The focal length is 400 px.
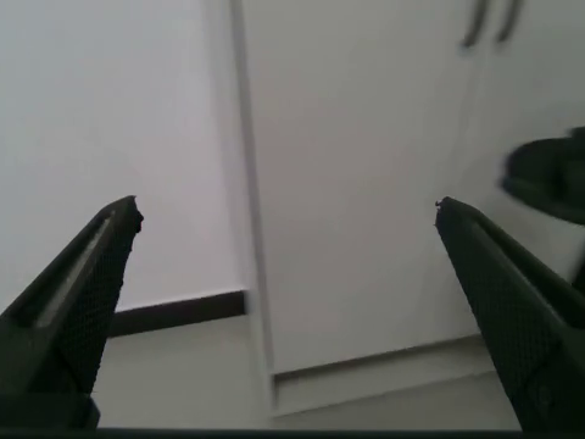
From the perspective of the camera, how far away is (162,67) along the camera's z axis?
2.163 feet

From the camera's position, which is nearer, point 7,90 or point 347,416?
point 7,90

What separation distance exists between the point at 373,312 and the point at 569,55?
433mm

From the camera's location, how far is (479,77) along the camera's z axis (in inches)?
19.23

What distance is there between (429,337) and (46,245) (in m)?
0.764

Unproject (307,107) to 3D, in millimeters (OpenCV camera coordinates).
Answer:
(15, -124, 447)

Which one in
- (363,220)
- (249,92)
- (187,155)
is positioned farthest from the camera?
(187,155)

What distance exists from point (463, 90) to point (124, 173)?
0.579 meters

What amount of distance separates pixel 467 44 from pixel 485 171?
177 mm

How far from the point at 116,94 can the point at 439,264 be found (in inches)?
23.72

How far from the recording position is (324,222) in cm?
53.6

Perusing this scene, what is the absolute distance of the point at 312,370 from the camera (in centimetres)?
82.5

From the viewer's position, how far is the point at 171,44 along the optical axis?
0.646 meters

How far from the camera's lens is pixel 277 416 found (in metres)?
0.770

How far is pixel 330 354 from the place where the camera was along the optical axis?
693mm

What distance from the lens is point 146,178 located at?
747 mm

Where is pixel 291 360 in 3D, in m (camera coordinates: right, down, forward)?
(-0.004, 0.241, 0.676)

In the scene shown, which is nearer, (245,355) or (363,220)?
(363,220)

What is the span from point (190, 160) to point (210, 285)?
31.5cm

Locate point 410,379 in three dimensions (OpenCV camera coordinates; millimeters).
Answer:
(241, 335, 844)

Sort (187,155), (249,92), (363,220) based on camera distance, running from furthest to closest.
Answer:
(187,155) > (363,220) > (249,92)

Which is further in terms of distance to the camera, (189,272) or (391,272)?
(189,272)

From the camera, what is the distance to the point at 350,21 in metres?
0.414
